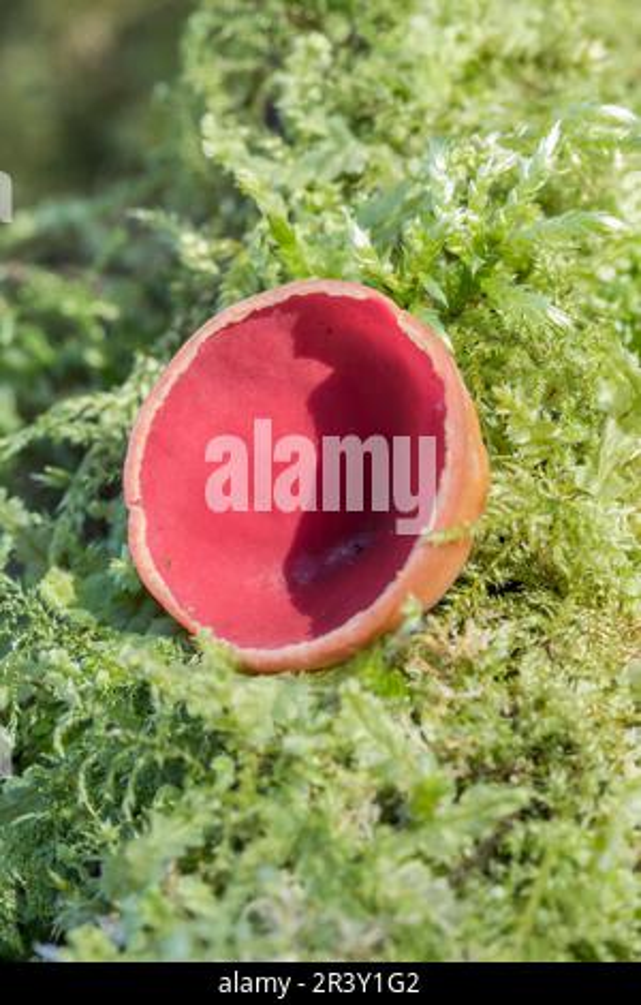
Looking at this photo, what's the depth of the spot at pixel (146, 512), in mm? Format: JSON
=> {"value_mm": 195}
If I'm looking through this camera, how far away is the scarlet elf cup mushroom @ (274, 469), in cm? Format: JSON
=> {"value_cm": 20.1}
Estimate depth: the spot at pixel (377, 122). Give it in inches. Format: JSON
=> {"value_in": 9.5}
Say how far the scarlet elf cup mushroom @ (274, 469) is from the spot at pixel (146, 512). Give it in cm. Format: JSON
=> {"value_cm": 1.5}
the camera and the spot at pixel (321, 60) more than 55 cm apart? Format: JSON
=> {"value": false}
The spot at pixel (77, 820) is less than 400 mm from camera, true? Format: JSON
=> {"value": true}
